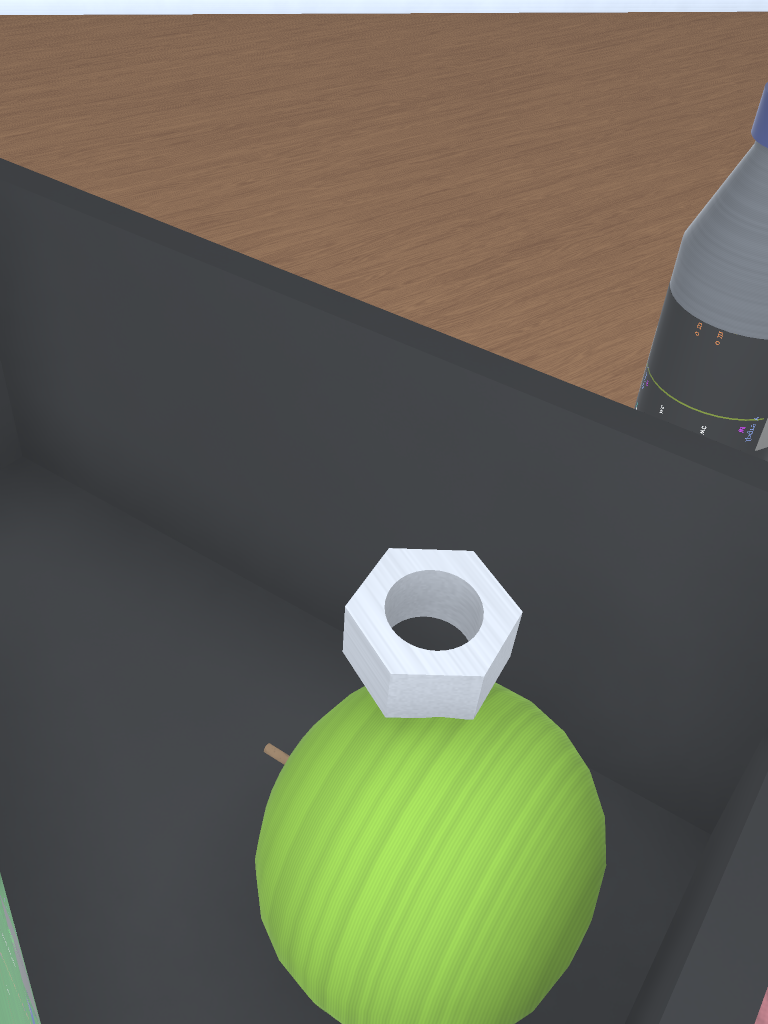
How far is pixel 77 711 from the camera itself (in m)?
0.302

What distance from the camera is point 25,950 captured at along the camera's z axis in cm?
24.8

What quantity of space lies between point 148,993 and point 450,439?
155 mm

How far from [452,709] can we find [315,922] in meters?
0.050

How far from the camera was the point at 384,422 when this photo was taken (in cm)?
26.8

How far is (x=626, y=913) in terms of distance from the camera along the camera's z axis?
266 mm

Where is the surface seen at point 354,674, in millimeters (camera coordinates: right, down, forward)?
(-9, 52, 319)

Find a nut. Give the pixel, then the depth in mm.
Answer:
(443, 596), 221 mm

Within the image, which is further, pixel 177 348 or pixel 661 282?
pixel 661 282

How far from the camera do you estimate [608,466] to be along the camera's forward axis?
23.5 centimetres

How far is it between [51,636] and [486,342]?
1490mm

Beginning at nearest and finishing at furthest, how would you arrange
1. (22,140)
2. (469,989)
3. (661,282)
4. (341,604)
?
1. (469,989)
2. (341,604)
3. (661,282)
4. (22,140)

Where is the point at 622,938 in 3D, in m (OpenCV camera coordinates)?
(0.062, 0.111, 0.260)

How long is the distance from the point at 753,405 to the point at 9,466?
0.270 metres

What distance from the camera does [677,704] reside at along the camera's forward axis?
264 mm

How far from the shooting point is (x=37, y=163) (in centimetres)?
217.1

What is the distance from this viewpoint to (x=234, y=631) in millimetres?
330

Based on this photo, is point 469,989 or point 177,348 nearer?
point 469,989
